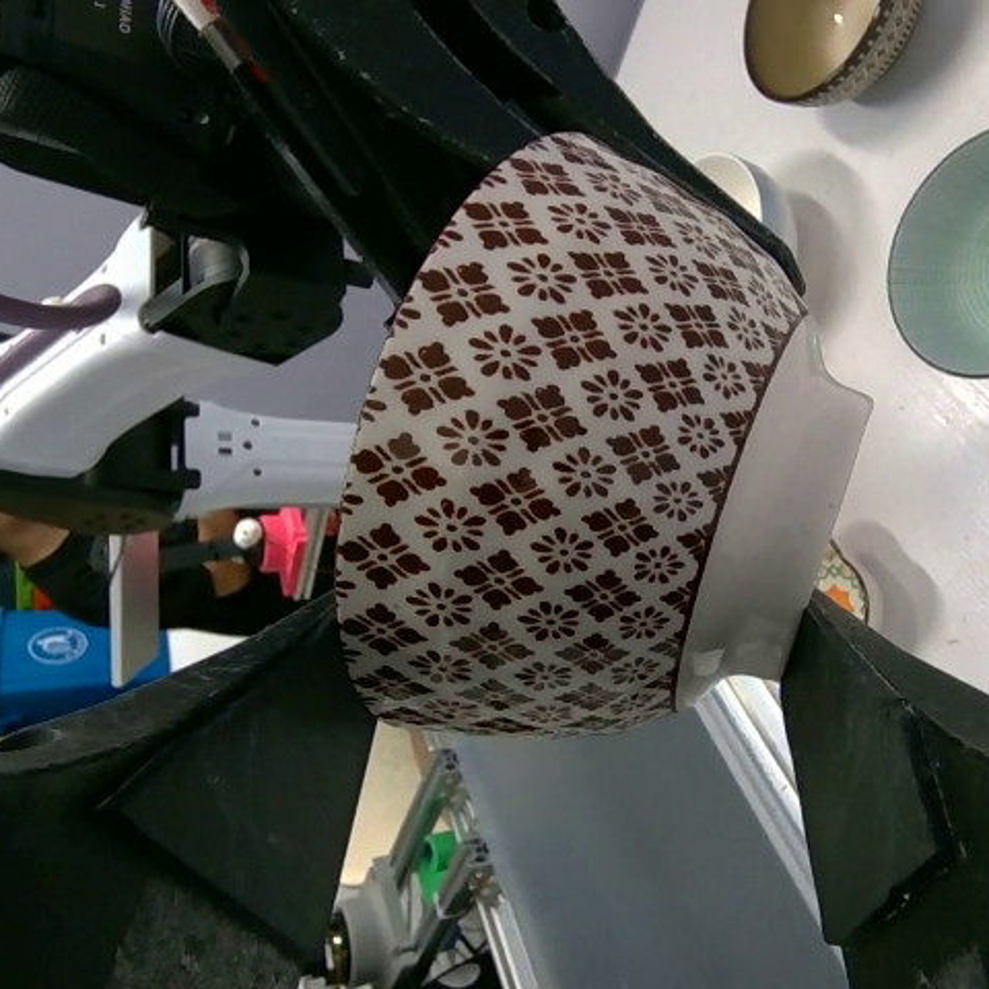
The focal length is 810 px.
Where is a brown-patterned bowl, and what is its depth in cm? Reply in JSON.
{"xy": [606, 448], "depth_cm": 10.0}
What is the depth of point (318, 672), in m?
0.111
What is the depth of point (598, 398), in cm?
10.0
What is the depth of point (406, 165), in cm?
18.6
